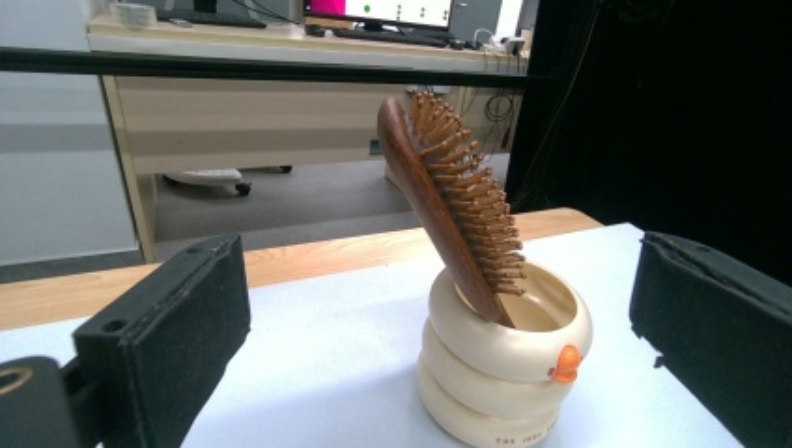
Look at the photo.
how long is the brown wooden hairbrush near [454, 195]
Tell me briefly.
That's around 10.6cm.
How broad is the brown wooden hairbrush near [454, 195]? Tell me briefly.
It measures about 4.2cm.
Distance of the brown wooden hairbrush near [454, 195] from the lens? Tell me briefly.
Approximately 18.5cm.
